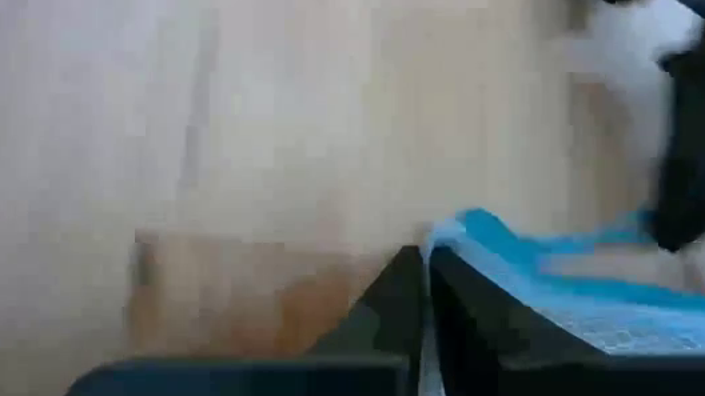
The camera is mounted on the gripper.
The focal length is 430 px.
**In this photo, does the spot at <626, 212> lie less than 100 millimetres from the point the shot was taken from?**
No.

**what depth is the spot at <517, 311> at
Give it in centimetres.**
Roughly 7.0 centimetres.

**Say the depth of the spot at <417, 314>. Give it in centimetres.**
Roughly 7.4 centimetres.

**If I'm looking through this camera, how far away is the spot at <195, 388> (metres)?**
Roughly 0.036 metres.

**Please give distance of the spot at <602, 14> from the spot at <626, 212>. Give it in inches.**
Roughly 3.2 inches.

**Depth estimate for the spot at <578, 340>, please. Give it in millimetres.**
Roughly 61 millimetres.

